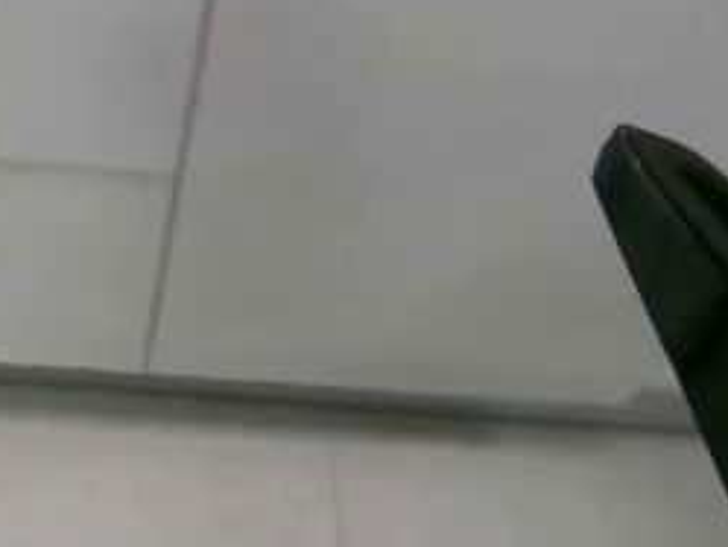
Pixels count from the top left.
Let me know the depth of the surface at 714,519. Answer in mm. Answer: 918 millimetres
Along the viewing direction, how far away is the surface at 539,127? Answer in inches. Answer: 23 inches
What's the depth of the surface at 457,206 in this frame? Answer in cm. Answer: 62 centimetres
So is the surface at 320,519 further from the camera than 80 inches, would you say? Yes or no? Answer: no
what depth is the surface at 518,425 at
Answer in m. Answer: 0.92 metres
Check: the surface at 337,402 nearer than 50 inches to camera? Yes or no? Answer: yes
